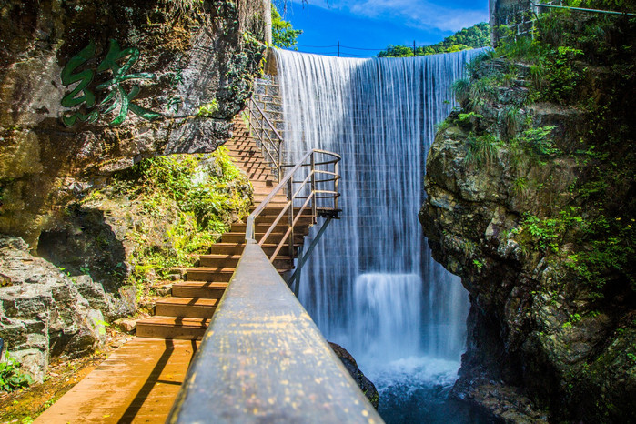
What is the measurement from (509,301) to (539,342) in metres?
0.89

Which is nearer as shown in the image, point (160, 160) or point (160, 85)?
point (160, 85)

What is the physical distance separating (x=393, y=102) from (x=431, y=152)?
5.12 meters

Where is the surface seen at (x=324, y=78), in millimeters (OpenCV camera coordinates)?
(204, -4274, 12586)

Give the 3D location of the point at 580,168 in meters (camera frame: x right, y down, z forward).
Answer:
(4.66, -0.77, 6.98)

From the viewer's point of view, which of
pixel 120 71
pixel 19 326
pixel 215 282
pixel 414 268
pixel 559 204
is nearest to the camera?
pixel 19 326

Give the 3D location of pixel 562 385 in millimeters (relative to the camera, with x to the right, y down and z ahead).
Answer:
(3639, 2577, 5836)

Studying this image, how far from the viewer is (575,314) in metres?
5.98

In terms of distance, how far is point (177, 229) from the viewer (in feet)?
18.4

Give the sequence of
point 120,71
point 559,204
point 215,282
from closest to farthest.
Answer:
1. point 120,71
2. point 215,282
3. point 559,204

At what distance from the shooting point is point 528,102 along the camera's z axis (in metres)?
7.75

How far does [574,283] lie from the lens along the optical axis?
6117 millimetres

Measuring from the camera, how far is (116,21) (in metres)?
3.91

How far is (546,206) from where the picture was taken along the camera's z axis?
6.92m

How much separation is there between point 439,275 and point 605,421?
21.6 ft

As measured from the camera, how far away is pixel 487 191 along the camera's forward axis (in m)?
7.38

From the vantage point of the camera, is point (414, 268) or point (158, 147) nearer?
point (158, 147)

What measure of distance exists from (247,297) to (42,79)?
12.5 ft

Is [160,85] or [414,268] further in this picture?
[414,268]

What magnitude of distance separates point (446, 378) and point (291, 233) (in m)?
6.56

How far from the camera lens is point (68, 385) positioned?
3049 mm

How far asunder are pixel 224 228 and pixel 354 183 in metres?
6.64

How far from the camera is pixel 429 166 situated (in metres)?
8.02
